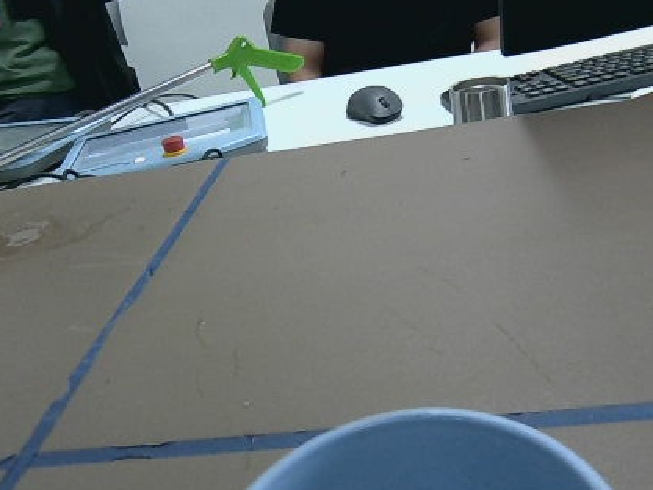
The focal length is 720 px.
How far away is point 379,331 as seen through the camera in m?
0.381

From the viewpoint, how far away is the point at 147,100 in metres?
1.156

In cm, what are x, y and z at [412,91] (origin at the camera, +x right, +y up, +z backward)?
(13.8, 24.5, -115.7)

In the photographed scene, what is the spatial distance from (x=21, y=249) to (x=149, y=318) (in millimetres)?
202

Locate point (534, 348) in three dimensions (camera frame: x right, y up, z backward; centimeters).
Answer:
(9.9, -4.9, -34.1)

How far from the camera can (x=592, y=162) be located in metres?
0.524

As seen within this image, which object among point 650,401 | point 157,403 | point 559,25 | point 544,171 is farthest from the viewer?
point 559,25

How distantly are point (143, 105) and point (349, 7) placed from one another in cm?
51.4

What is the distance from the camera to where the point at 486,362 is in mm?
339

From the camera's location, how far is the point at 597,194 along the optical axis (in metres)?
0.474

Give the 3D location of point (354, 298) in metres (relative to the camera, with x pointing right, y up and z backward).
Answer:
(0.016, -0.031, -0.416)

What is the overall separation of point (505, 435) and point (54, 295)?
416mm

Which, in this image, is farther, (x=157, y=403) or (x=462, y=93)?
(x=462, y=93)

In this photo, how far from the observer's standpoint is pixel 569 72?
1.009m

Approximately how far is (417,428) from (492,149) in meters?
0.463

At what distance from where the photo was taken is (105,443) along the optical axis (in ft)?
1.116

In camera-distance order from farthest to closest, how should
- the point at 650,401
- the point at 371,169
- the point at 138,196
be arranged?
the point at 138,196 → the point at 371,169 → the point at 650,401

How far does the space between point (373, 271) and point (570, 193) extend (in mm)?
151

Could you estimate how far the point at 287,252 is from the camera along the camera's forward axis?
1.593 feet

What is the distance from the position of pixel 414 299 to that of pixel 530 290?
6.3 centimetres

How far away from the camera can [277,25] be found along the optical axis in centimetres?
157.7

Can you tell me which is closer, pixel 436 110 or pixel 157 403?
pixel 157 403

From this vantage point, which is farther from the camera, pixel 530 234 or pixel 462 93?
pixel 462 93
